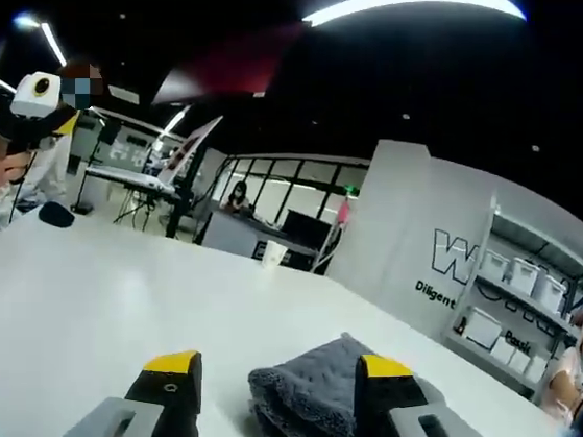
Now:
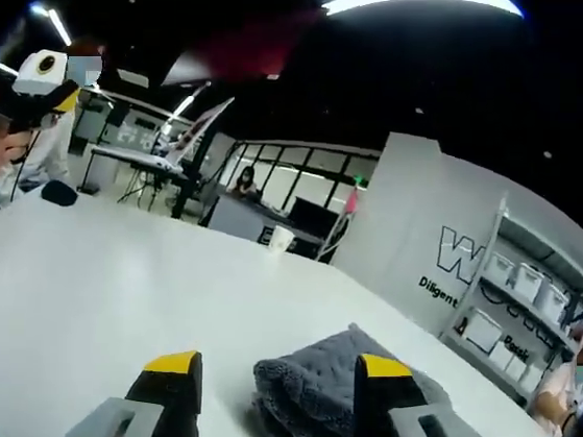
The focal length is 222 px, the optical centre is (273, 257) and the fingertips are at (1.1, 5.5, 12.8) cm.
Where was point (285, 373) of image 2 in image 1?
[277, 380]
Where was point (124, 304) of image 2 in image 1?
[123, 320]
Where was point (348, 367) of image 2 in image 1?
[340, 373]
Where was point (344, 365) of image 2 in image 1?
[336, 371]
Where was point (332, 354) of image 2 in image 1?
[323, 361]
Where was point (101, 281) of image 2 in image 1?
[101, 299]
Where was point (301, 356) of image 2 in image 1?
[294, 364]
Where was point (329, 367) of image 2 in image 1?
[320, 374]
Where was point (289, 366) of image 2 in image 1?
[281, 373]
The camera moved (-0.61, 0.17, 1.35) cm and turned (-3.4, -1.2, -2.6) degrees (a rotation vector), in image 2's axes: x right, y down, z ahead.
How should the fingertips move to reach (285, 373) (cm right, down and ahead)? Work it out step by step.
In image 1: (277, 380)
Lens distortion: too large to triangulate
Estimated depth ≈ 13.6 cm
Right of the camera ≈ 0.8 cm
Down from the camera ≈ 7.9 cm
Offset = (right, down, depth) - fingertips = (0.8, 7.9, 13.6) - (1.1, 5.5, 12.8) = (-0.3, 2.4, 0.8) cm
Is that point where the fingertips would close? no
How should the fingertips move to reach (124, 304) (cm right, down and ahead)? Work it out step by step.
In image 1: (123, 320)
Lens distortion: too large to triangulate
Estimated depth ≈ 18.6 cm
Right of the camera ≈ -15.2 cm
Down from the camera ≈ 4.7 cm
Offset = (right, down, depth) - fingertips = (-15.2, 4.7, 18.6) - (1.1, 5.5, 12.8) = (-16.3, -0.8, 5.8) cm
Is that point where the fingertips would close? no
